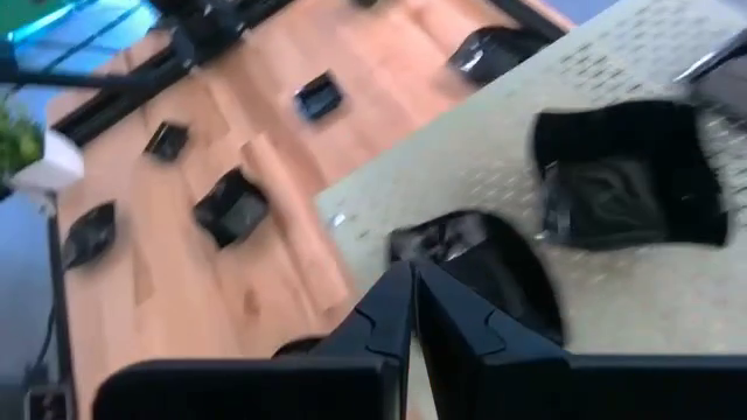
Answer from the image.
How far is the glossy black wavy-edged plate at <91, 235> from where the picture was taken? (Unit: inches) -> 21.1 in
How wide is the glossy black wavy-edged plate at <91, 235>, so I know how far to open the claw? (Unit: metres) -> 0.093 m
